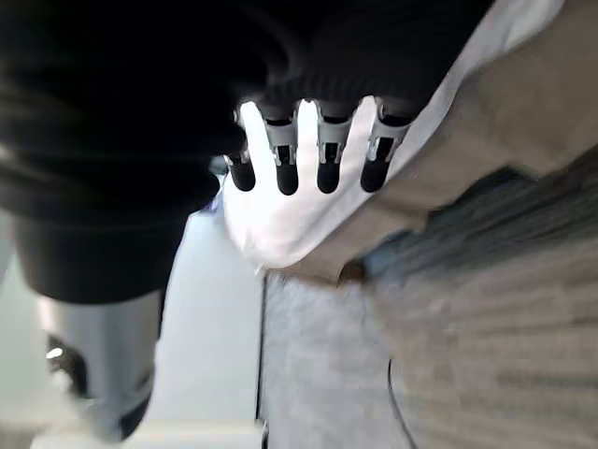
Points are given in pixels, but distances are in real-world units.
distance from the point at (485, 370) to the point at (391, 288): 43.1 cm
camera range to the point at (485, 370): 80.0 cm
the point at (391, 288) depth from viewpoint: 118.3 cm
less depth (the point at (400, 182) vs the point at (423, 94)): the point at (423, 94)
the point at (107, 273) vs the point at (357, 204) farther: the point at (357, 204)
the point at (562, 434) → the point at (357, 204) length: 67.3 cm
